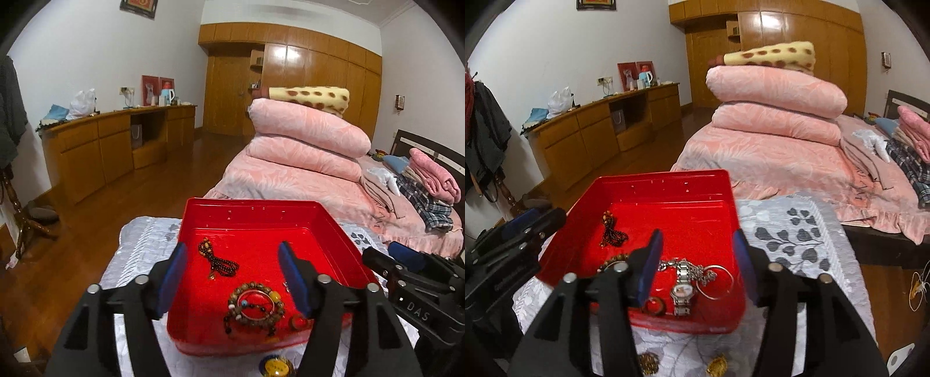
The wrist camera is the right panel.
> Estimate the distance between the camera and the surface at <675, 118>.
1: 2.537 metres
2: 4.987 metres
1
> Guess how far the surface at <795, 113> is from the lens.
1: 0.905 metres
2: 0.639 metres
2
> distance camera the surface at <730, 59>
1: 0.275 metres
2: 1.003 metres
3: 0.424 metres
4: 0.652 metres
4
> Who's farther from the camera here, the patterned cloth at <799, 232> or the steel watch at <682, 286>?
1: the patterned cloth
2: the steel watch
1
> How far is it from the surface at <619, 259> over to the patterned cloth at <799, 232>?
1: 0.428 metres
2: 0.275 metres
2
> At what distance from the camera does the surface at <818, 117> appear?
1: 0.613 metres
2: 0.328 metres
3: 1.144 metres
1
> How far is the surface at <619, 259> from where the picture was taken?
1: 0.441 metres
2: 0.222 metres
2
